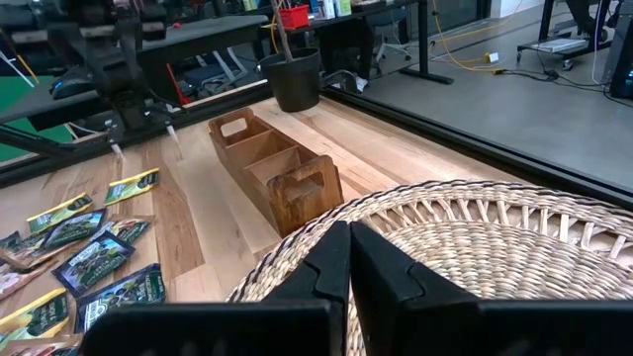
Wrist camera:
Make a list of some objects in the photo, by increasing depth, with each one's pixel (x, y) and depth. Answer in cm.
- wicker basket: [493, 239]; 26.6 cm
- tea packet: [45, 317]; 28.7 cm
- tea packet: [145, 286]; 29.7 cm
- wooden caddy: [292, 185]; 32.2 cm
- tea packet: [12, 279]; 33.9 cm
- tea packet: [106, 253]; 34.8 cm
- tea packet: [25, 253]; 37.1 cm
- tea packet: [128, 229]; 38.5 cm
- tea packet: [84, 225]; 40.4 cm
- tea packet: [37, 223]; 43.4 cm
- tea packet: [118, 191]; 48.0 cm
- black plant pot: [295, 85]; 61.3 cm
- red plastic basket: [295, 18]; 221.3 cm

